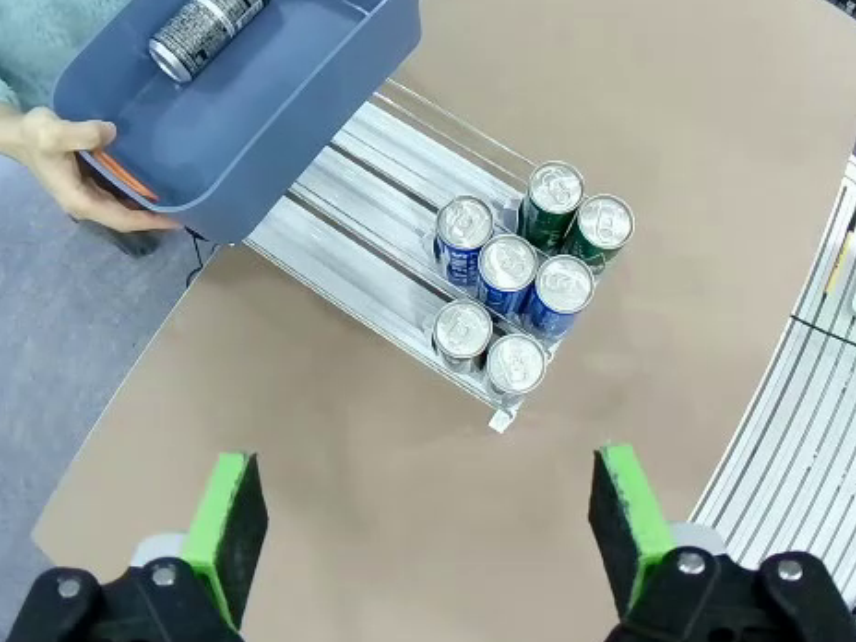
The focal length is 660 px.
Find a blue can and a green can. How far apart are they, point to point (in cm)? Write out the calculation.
Blue can: at (563, 286), depth: about 55.9 cm
Green can: at (550, 203), depth: about 58.2 cm
Gap across the image: about 7.3 cm
Depth gap = 58.2 - 55.9 = 2.3 cm
Straight-line distance = sqrt(gap across the image^2 + depth gap^2) = sqrt(7.3^2 + 2.3^2) = 7.7 cm
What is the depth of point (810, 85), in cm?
77.5
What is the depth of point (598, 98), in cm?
77.0
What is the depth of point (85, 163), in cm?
50.2
